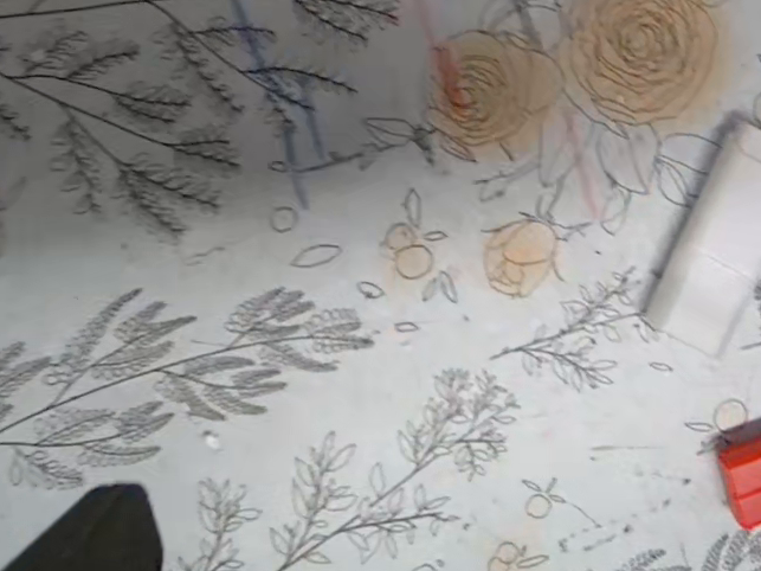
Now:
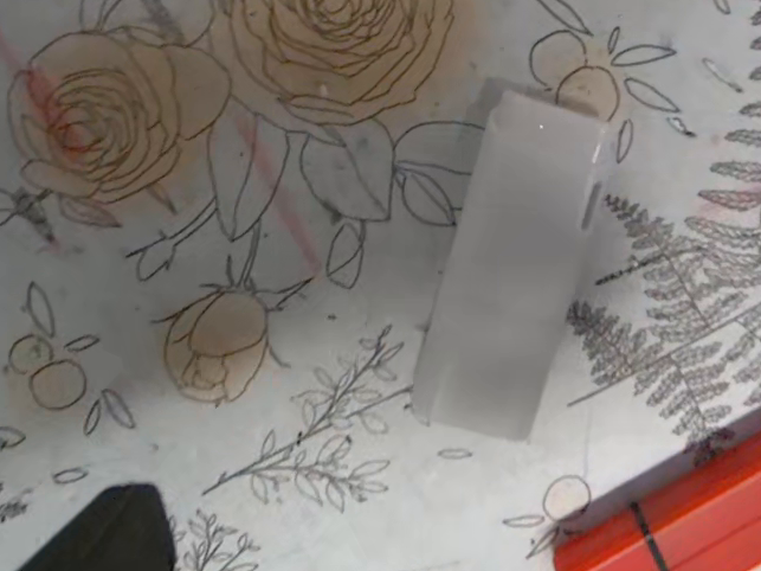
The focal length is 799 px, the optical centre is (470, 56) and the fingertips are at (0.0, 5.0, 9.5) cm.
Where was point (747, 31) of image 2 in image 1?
out of view
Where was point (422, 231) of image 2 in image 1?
[666, 206]
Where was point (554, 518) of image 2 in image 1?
[720, 428]
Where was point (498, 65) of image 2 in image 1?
[734, 105]
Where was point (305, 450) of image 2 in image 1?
[563, 342]
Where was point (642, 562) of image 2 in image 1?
out of view
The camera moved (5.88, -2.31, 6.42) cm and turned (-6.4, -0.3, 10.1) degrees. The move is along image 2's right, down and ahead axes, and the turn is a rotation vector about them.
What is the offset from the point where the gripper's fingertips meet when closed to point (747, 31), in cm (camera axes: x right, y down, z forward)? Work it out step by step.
In image 1: out of view, so can't triangulate
Depth by eye ≈ 12.9 cm
Right of the camera = (x - centre x) · depth / focal length = (747 - 470) · 12.9 / 799 = 4.5 cm
Down from the camera = (y - centre y) · depth / focal length = (31 - 56) · 12.9 / 799 = -0.4 cm
Offset = (right, down, depth) - fingertips = (4.5, -0.4, 12.9) - (0.0, 5.0, 9.5) = (4.5, -5.4, 3.4) cm
Would the fingertips close on that exact spot? no
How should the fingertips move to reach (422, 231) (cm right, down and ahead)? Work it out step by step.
In image 1: (666, 206)
Lens distortion: small
Without the rotation = (666, 206) rotated by (6.4, 0.3, -10.1) degrees = (683, 79)
Shift in x = 683 - 422 = 261 px
Pixels from centre = 683 - 470 = 213 px
Depth = (focal length · move right - pixels from centre · move ahead) / shift = (799 · 5.88 - 213 · 6.42) / 261 = (4698.12 - 1367.46) / 261 = 3330.66 / 261 = 12.8 cm
Right of the camera ≈ -0.8 cm
Down from the camera ≈ 2.6 cm
Offset = (right, down, depth) - fingertips = (-0.8, 2.6, 12.8) - (0.0, 5.0, 9.5) = (-0.8, -2.4, 3.3) cm
Would the fingertips close on that exact spot? no
